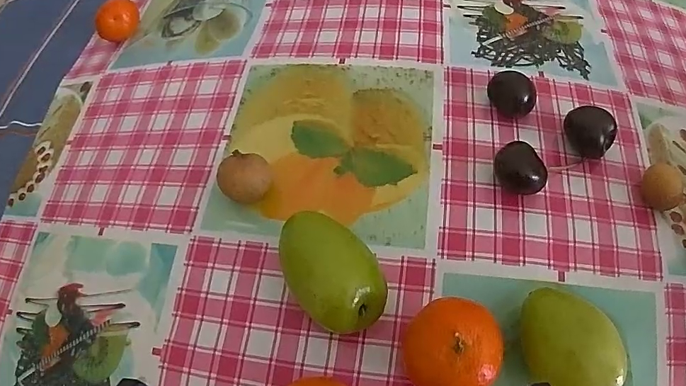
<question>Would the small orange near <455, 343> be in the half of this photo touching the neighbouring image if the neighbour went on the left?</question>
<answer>no</answer>
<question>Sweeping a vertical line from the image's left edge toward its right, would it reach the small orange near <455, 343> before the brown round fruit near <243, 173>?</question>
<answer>no</answer>
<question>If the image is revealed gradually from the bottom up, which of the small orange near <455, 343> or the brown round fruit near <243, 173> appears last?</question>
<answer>the brown round fruit</answer>
